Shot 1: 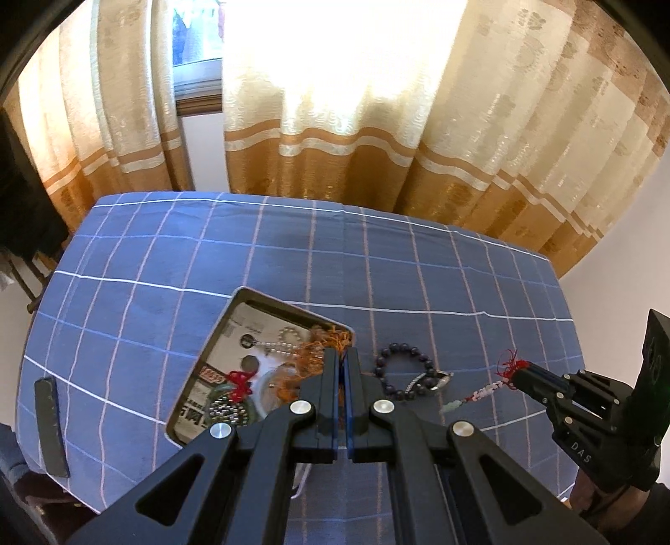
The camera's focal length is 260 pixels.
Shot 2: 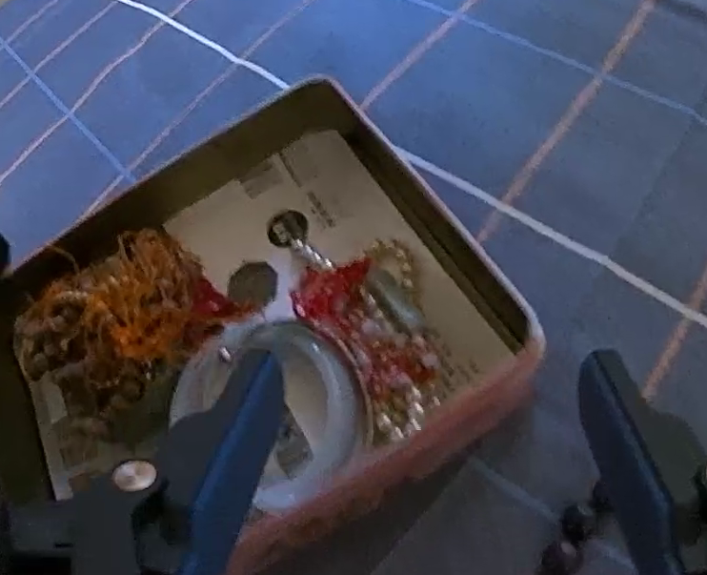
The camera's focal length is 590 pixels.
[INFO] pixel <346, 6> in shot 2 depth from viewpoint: 31.7 cm
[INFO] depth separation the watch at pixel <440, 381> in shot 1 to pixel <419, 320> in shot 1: 7.5 cm
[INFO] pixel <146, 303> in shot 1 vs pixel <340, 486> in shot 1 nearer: pixel <340, 486> in shot 1
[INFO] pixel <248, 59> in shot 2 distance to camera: 31.6 cm
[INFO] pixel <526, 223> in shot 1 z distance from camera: 89.4 cm
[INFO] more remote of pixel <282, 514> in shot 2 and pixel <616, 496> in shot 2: pixel <282, 514> in shot 2
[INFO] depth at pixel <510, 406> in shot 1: 30.1 cm
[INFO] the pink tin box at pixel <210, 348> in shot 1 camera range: 26.4 cm
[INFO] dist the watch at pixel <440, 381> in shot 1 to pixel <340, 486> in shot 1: 17.3 cm
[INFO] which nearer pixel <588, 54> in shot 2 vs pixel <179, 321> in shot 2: pixel <179, 321> in shot 2
